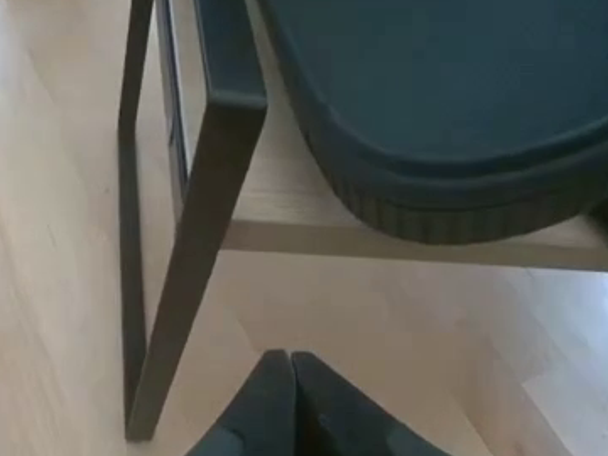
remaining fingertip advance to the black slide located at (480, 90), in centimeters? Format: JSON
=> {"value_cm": 5.1}
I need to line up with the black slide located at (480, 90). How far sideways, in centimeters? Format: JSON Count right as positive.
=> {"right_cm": 4.8}
